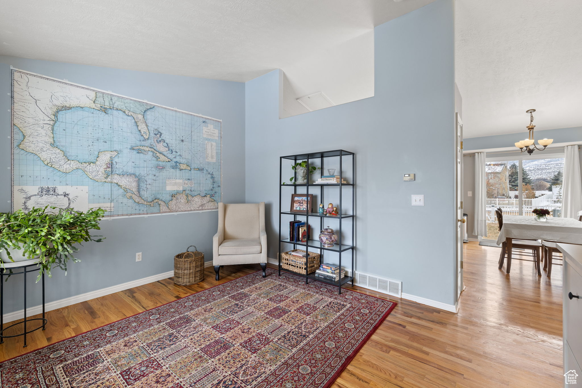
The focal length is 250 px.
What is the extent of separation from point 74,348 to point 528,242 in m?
5.39

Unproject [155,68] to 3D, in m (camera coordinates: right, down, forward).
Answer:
(-1.64, -1.53, 3.02)

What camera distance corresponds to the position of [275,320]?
222 centimetres

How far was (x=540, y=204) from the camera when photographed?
5465 millimetres

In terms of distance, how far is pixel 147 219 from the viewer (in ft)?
10.2

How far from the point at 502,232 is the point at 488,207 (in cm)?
287

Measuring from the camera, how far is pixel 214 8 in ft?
7.18

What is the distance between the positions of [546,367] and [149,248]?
380 cm

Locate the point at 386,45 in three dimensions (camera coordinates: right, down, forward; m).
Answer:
(1.08, -1.69, 2.81)

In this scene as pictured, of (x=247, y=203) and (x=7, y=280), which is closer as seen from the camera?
(x=7, y=280)

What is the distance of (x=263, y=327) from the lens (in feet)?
6.94

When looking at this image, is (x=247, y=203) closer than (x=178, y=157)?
No

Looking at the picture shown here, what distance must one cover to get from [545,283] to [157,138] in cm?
529

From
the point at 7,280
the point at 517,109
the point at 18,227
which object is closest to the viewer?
the point at 18,227

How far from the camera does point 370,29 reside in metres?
2.87

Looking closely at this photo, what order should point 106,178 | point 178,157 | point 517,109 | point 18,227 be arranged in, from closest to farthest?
point 18,227, point 106,178, point 178,157, point 517,109

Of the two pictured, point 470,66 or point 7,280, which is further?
point 470,66

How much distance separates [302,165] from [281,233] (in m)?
1.16

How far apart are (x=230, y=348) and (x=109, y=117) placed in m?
2.72

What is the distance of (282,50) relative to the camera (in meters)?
3.13

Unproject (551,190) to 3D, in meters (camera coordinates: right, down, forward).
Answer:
(5.61, -0.09, 5.34)

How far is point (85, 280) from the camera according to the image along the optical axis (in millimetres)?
2611

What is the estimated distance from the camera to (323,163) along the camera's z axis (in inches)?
134
